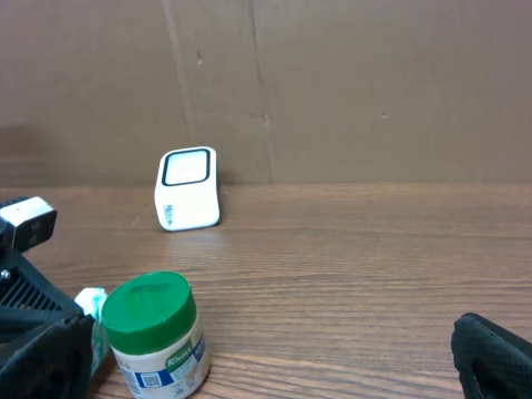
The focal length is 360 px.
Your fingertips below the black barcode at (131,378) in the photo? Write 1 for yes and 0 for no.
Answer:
0
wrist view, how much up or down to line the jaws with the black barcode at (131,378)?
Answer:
down by 15.5cm
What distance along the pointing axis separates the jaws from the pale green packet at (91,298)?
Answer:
16.2cm
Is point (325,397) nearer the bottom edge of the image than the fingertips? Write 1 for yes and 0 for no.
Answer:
1
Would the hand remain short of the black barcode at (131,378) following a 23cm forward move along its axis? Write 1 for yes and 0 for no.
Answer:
0
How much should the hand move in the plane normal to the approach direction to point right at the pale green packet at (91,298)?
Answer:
left by 15.9cm, down by 12.8cm
